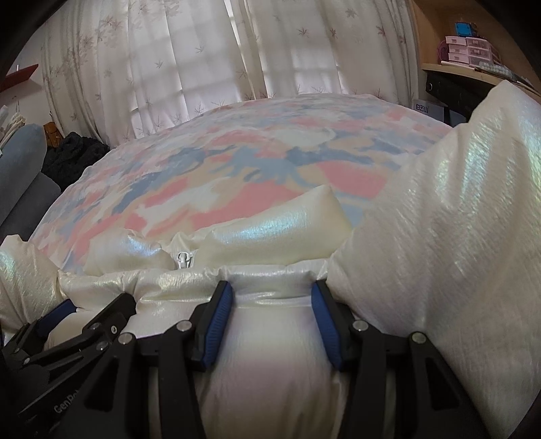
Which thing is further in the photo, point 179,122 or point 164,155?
point 179,122

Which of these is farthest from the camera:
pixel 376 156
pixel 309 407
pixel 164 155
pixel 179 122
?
pixel 179 122

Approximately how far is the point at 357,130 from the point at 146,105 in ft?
3.925

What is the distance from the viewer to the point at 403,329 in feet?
0.236

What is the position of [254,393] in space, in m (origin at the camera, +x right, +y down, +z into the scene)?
(-0.008, 0.071, 0.072)

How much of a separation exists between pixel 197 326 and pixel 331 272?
7.6 centimetres

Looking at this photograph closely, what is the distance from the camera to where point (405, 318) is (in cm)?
7.1

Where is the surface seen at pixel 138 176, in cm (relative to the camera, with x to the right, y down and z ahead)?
(-29.9, -12.8, 38.5)

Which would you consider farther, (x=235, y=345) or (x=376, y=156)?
(x=376, y=156)

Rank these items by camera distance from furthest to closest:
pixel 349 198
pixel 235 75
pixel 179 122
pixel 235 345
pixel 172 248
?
pixel 179 122, pixel 235 75, pixel 349 198, pixel 172 248, pixel 235 345

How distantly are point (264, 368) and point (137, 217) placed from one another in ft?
0.911

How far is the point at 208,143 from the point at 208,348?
459 millimetres

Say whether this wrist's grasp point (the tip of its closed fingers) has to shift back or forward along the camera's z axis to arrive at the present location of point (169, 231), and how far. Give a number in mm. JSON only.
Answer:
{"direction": "forward", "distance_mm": 91}

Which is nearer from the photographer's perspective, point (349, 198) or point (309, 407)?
point (309, 407)

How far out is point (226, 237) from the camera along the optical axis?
13.6 centimetres

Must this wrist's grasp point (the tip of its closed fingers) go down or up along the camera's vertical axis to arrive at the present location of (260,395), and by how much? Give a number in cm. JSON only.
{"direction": "down", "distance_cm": 3.6}

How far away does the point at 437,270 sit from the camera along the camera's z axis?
0.199 feet

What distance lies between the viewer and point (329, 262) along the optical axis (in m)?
0.118

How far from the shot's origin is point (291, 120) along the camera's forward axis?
18.47 inches

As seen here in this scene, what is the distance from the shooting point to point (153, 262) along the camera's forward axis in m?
0.138

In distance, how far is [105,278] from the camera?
4.82 inches

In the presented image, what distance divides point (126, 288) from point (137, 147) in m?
0.846

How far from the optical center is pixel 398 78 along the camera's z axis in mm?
657

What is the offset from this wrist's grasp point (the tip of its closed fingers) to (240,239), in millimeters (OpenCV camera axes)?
(-22, -32, 5)

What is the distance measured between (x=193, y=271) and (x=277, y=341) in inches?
2.69

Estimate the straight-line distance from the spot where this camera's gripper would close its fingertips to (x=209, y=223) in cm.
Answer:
12.2

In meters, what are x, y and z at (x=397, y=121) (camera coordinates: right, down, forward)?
(0.314, -0.280, 0.394)
